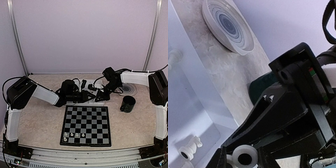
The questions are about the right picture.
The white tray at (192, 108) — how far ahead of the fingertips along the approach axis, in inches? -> 3 inches
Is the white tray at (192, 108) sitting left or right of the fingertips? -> left
